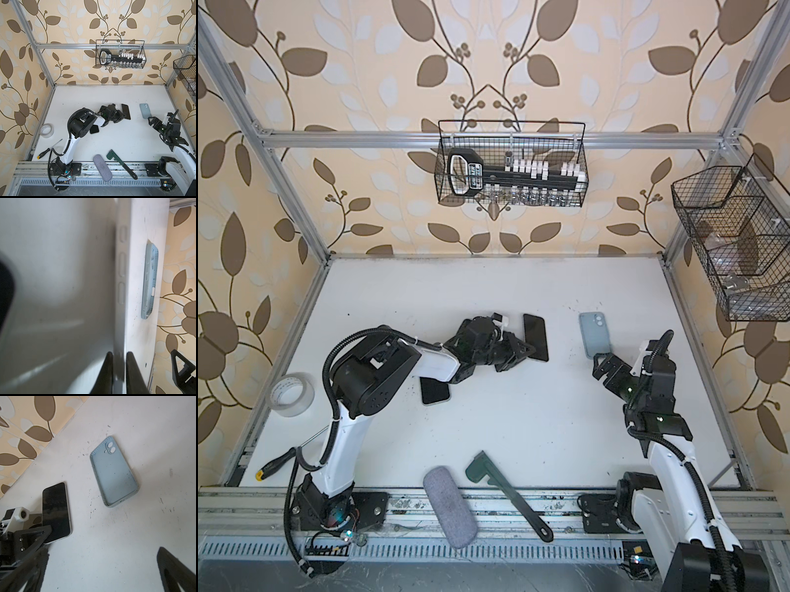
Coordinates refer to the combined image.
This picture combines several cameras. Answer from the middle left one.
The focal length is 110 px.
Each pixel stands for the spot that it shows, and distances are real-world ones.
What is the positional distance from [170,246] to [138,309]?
44.1 centimetres

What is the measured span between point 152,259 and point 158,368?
58.6 centimetres

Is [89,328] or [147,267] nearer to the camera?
[89,328]

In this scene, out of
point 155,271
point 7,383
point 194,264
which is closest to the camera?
point 7,383

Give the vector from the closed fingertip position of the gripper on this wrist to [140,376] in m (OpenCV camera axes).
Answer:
(0.007, -0.004, -0.029)

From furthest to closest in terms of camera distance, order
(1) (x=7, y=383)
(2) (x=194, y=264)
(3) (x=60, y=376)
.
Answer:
(2) (x=194, y=264) > (3) (x=60, y=376) > (1) (x=7, y=383)

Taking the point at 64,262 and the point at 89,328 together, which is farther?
the point at 89,328

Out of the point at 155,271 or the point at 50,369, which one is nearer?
the point at 50,369

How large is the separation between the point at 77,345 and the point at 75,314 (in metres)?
0.023

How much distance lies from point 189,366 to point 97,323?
0.305 meters

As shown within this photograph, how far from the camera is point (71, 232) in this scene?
6.8 cm

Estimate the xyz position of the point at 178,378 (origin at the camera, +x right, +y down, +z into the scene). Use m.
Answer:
(0.202, 0.195, 0.238)

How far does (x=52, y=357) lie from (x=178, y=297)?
0.558m

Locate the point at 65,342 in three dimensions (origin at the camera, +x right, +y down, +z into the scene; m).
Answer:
(-0.020, 0.029, 0.077)

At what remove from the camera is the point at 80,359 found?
90mm

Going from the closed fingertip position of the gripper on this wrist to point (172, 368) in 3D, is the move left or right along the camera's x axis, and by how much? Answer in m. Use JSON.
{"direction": "right", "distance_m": 0.169}

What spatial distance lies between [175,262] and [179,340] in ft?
1.151

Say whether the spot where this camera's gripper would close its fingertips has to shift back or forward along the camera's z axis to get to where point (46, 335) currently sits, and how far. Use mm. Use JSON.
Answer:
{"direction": "back", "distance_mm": 25}

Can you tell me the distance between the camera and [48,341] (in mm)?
68

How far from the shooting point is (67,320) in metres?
0.076

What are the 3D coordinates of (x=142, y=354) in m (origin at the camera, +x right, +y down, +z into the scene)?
(0.115, 0.143, 0.267)

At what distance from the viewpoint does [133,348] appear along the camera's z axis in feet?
0.647

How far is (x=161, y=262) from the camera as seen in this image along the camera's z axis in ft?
1.243

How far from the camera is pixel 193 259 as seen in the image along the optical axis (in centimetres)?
40.5

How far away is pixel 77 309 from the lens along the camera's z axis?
0.268ft

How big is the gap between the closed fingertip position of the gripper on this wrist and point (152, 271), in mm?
207

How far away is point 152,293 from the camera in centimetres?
26.3
